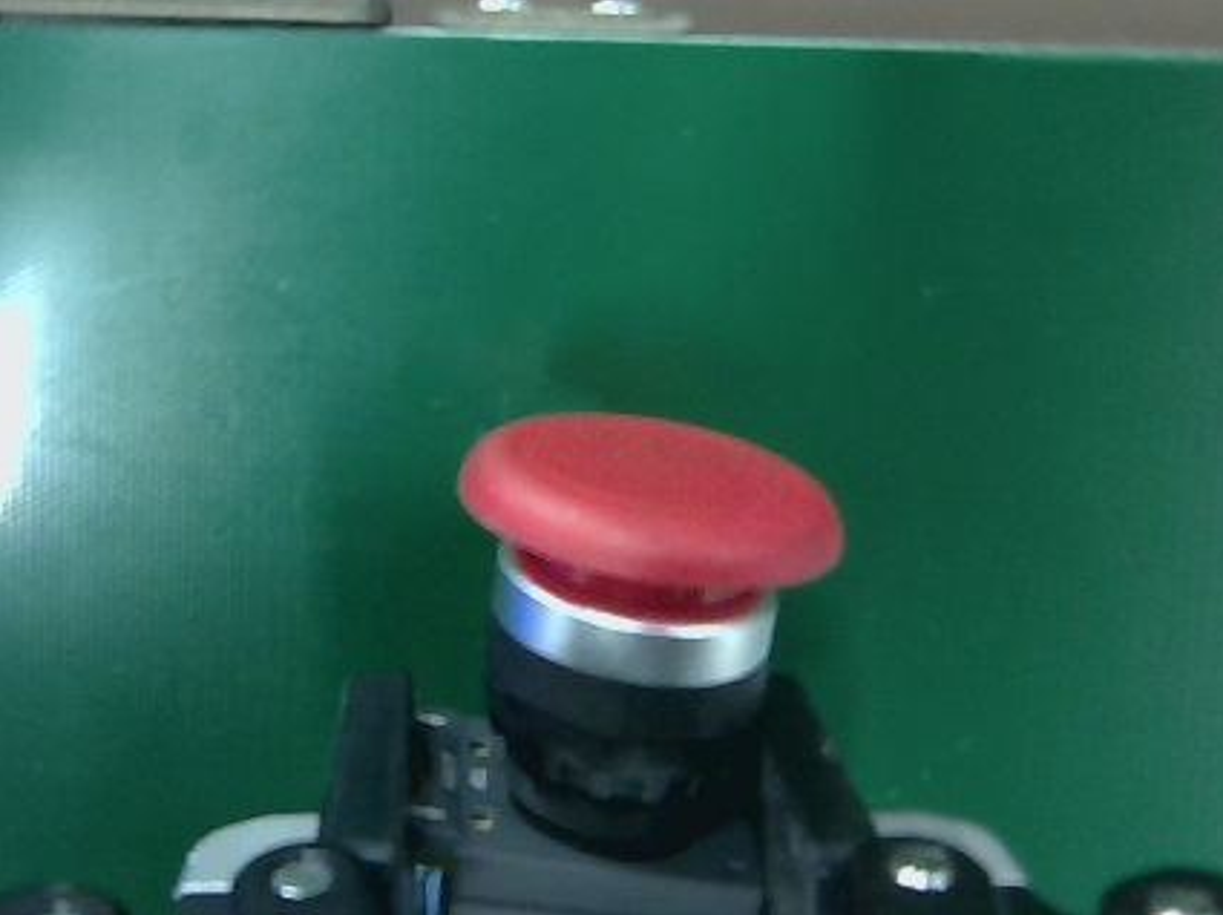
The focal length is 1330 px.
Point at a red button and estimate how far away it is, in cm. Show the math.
Location: (646, 516)
Opposite edges: (462, 480), (838, 555)
Size in pixels = sqrt((838 - 462)^2 + (555 - 480)^2) = 383 px
True size ≈ 3.9 cm
Depth = focal length * true size / size in pixels = 1330 * 3.9 / 383 = 13.5 cm
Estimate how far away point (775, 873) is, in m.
0.115
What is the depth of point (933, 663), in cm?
17.1
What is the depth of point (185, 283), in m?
0.168
